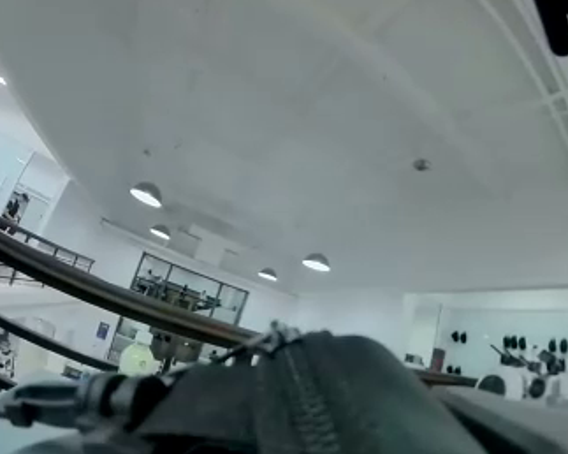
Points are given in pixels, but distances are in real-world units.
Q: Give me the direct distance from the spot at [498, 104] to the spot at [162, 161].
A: 5.60 metres
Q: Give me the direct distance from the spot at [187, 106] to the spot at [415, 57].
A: 3.16 metres
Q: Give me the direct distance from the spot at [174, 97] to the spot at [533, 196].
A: 5.29 metres
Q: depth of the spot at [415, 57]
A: 2.19 metres
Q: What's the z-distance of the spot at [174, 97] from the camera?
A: 3.76 metres
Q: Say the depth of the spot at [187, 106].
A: 3.88 metres
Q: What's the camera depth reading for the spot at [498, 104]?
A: 2.12 metres
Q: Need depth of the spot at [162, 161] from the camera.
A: 5.31 metres
